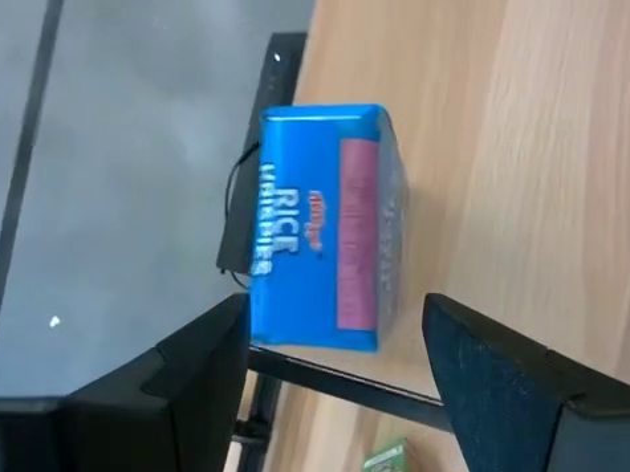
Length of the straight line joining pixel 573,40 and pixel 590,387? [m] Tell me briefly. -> approx 0.225 m
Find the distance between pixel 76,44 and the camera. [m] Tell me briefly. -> Depth: 1.470 m.
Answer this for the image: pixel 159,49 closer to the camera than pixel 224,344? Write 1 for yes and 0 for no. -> 0
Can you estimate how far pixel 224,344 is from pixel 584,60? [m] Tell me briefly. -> About 0.239 m apart.
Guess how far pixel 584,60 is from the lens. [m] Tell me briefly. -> 0.223 m.
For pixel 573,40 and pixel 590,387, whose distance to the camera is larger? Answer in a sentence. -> The more distant is pixel 573,40.
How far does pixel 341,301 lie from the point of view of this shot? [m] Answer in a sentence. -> It's roughly 0.120 m from the lens.
